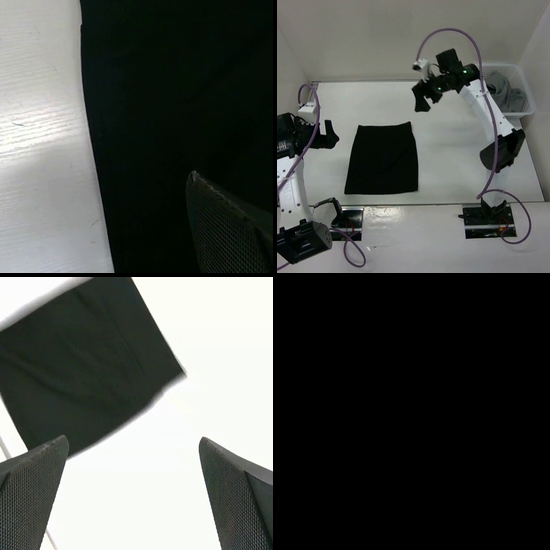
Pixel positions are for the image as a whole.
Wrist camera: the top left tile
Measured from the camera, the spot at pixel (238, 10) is 40 centimeters away.
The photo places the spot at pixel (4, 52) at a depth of 34 centimeters.
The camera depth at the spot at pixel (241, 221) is 9 centimeters.
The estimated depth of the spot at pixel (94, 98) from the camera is 36 centimeters.
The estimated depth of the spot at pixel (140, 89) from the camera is 37 centimeters.
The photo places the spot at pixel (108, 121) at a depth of 36 centimeters.
